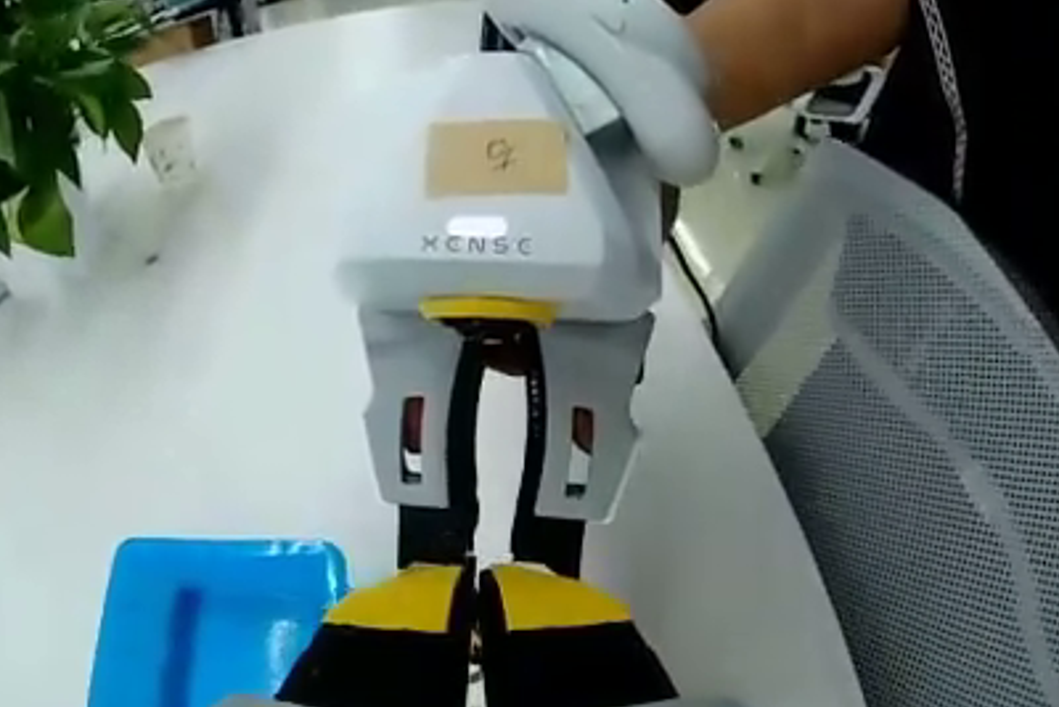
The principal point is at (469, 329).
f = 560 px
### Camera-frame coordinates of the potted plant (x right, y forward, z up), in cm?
[-37.1, 33.3, 20.7]

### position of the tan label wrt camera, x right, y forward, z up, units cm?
[0.7, 9.6, 2.8]

